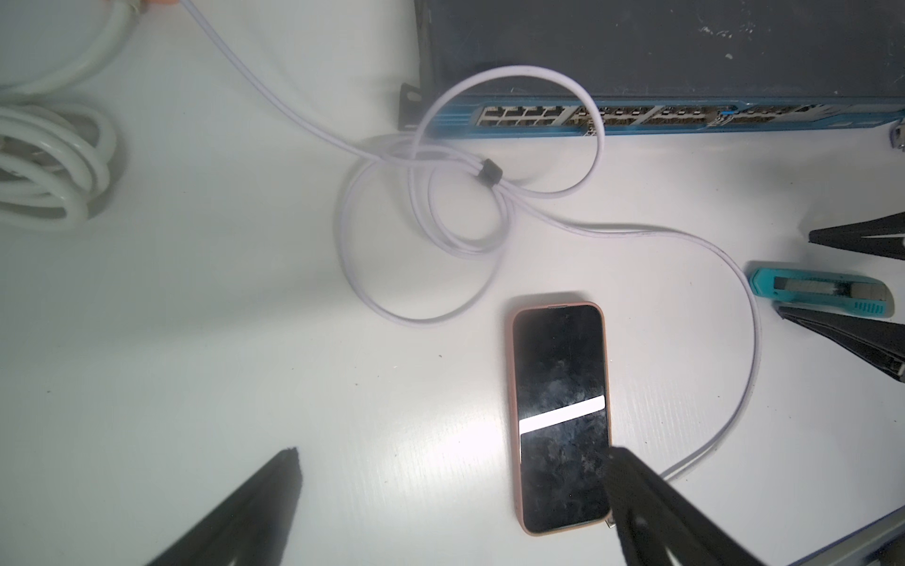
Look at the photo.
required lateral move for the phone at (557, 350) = right
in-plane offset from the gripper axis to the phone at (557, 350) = 3.0 in to the right, 2.2 in down
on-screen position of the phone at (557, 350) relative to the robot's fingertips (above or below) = above
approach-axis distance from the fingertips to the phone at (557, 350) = 4.7 in
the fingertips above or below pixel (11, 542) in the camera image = above
